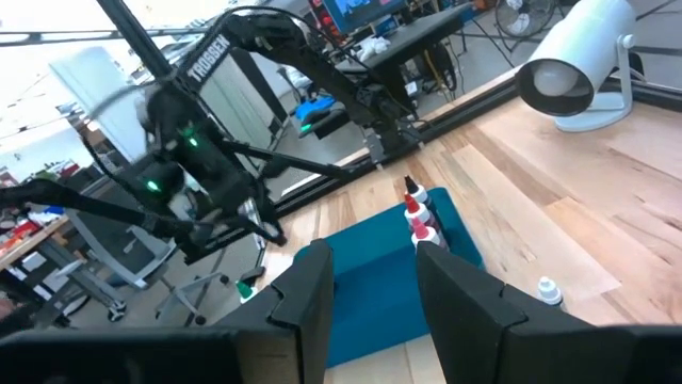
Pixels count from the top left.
gripper has to go right for the tiny white-topped bottle @ 552,294? True or false? True
How much more must the gripper move forward for its fingers to be level with the tiny white-topped bottle @ 552,294? Give it in mm. About 166 mm
I'm the arm. In my wrist camera, how far is the tiny white-topped bottle @ 552,294 above or below where I'm pointing? Give it in mm. 140 mm down
